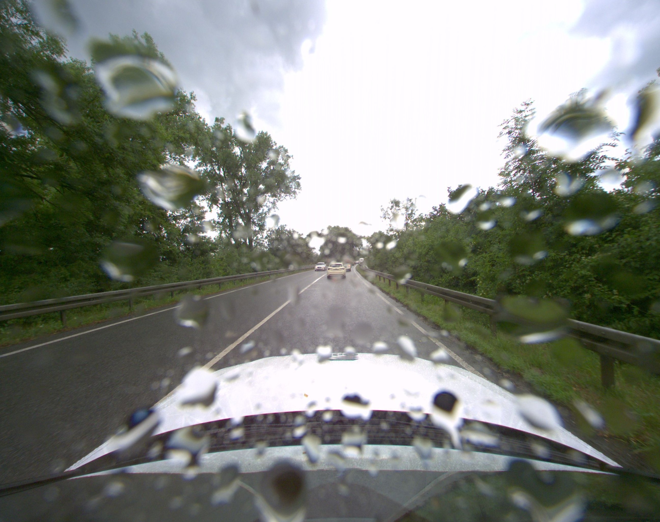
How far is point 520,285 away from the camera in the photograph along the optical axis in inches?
232

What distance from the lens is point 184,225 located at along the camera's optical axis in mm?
17399

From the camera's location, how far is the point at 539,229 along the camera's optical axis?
19.9ft

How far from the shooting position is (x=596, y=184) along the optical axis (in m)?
5.60

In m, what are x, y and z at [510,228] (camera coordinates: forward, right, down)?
(6.74, 4.81, -0.84)

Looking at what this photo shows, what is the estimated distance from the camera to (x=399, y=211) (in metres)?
36.3

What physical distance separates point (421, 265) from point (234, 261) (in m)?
16.6

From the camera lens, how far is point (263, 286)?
633 inches

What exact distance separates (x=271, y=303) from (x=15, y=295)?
7.30m

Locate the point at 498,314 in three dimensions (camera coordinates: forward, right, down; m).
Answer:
(4.35, 2.89, 0.95)

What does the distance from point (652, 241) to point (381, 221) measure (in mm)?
34628

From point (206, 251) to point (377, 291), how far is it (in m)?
14.2

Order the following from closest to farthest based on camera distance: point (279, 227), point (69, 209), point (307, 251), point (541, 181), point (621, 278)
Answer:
point (621, 278)
point (541, 181)
point (69, 209)
point (279, 227)
point (307, 251)

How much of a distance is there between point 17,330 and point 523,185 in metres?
12.5

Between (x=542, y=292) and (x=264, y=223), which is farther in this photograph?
(x=264, y=223)

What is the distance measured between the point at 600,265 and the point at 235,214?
1698 inches

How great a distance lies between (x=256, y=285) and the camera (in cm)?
1641

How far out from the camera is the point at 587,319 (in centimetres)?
467

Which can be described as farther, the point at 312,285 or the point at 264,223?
the point at 264,223

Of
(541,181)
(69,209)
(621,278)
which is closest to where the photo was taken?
(621,278)

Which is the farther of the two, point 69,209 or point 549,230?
point 69,209

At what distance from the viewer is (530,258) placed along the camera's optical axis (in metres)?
5.77

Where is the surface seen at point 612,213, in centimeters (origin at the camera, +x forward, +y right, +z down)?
(485, 546, -89)
